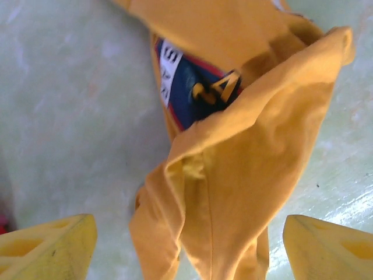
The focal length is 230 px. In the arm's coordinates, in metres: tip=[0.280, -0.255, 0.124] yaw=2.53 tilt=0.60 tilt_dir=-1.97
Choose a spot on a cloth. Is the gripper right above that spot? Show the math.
Cloth: at (233, 193)
Going straight down, the gripper lands at: (203, 189)
Error right in the image ≈ 0.021 m
Error up in the image ≈ -0.002 m
Image right, in the arm's axes = (cos(yaw), sin(yaw)) = (cos(2.53), sin(2.53)) = (-0.819, 0.574)
Image up, in the arm's axes = (-sin(yaw), cos(yaw)) = (-0.574, -0.819)
Move = error right · image right + error up · image up = 0.021 · (-0.819, 0.574) + (-0.002) · (-0.574, -0.819) = (-0.016, 0.014) m
Target = tip + move = (0.280, -0.255) + (-0.016, 0.014) = (0.264, -0.241) m
Length of the move = √((-0.016)² + 0.014²) = 0.021 m
Lined up (within 0.02 m)? 0.021 ≥ 0.02, so no
